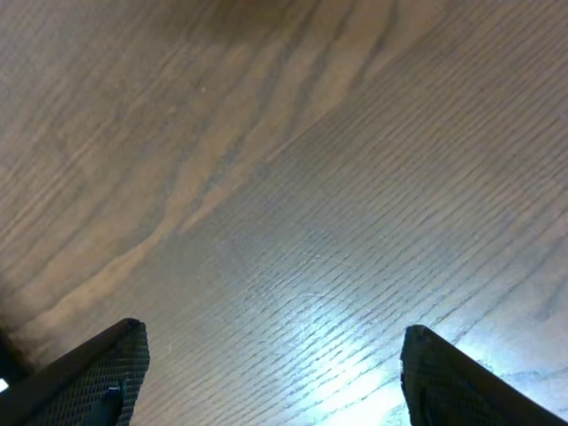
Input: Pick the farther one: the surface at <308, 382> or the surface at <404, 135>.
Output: surface at <308, 382>
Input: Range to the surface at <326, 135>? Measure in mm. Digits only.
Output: 233
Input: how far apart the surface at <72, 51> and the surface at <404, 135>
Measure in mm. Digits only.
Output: 217
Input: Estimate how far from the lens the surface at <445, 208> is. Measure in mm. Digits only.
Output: 231
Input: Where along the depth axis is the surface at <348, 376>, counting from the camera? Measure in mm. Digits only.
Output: 259
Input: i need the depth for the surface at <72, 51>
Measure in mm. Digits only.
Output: 244
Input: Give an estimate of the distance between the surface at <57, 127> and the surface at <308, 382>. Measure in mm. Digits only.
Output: 245
